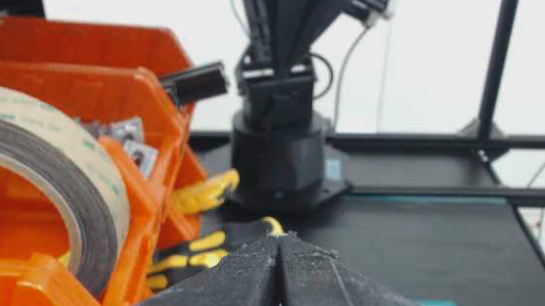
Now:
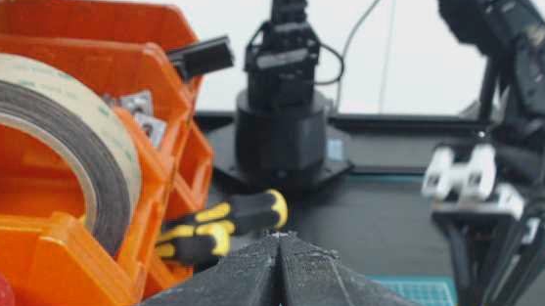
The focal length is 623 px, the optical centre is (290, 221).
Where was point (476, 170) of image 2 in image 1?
moved
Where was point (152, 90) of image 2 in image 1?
[143, 116]
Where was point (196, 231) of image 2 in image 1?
[189, 261]
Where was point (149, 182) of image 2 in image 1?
[138, 214]
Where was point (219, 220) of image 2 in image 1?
[214, 249]
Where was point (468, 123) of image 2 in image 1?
[467, 142]
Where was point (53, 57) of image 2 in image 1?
[40, 84]
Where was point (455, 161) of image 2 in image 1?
moved
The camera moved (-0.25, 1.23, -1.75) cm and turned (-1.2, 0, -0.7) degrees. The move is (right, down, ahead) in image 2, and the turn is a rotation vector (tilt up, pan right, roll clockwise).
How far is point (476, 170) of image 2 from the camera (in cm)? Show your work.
Match in image 1: it moved, so can't triangulate
Depth by eye ~ 40.1 cm
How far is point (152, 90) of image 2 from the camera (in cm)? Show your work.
Match in image 1: (143, 116)
Lens distortion: small
Without the rotation = (143, 116) rotated by (1.2, 0, 0.7) degrees = (144, 101)
Shift in y = 101 - 90 = 11 px
Pixels from centre = 101 - 221 = -120 px
Depth = (focal length * move down - pixels from centre * move ahead) / shift = (623 * 1.23 - (-120) * (-1.75)) / 11 = (766.29 - 210) / 11 = 556.29 / 11 = 50.6 cm
